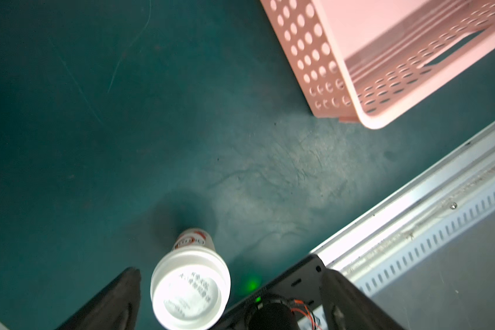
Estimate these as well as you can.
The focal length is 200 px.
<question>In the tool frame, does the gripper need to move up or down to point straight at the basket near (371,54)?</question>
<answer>Up.</answer>
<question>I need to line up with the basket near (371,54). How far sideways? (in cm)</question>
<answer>16.3 cm right.</answer>
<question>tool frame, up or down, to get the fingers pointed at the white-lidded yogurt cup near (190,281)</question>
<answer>Down.</answer>
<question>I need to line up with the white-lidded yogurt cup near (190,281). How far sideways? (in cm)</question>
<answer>3.5 cm left.</answer>
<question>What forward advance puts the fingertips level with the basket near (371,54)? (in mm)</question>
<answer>Around 198 mm.</answer>
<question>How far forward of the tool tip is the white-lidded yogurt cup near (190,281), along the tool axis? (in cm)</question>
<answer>Around 4.7 cm.</answer>
